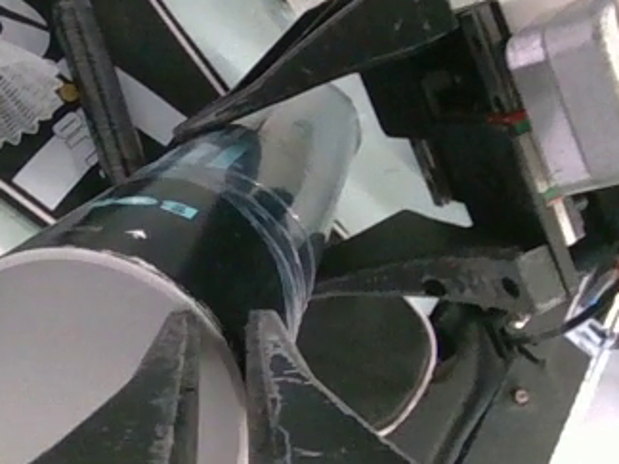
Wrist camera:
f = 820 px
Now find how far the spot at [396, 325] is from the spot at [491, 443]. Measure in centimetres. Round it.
11 centimetres
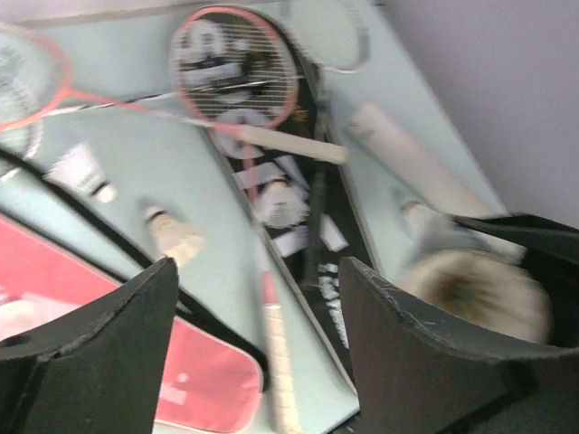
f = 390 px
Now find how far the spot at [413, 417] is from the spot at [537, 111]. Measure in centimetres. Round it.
86 centimetres
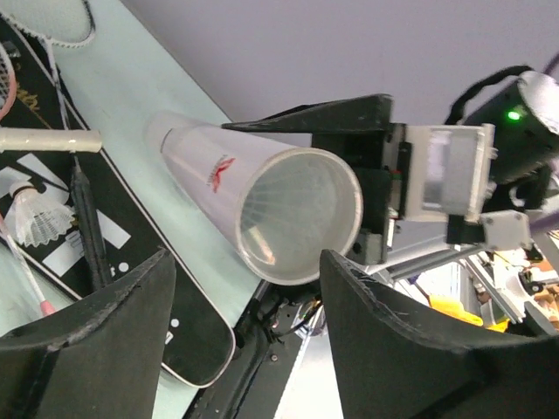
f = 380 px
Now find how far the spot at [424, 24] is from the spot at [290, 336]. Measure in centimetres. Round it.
58 centimetres
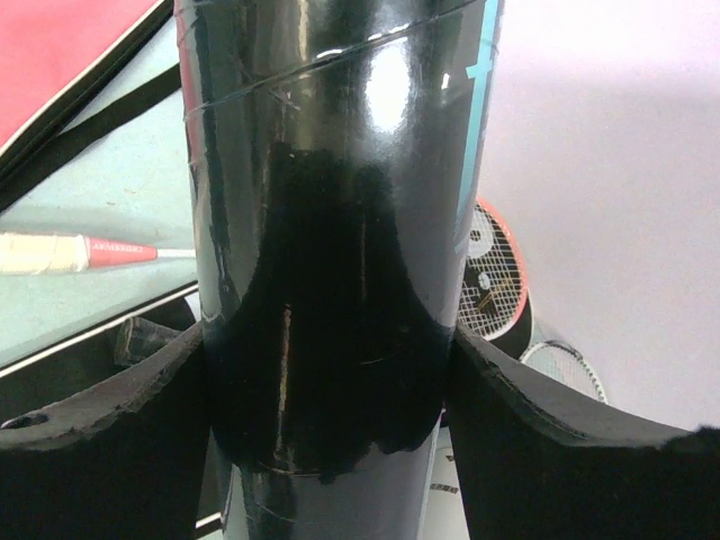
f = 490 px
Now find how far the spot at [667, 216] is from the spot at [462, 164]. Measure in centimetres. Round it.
60 centimetres
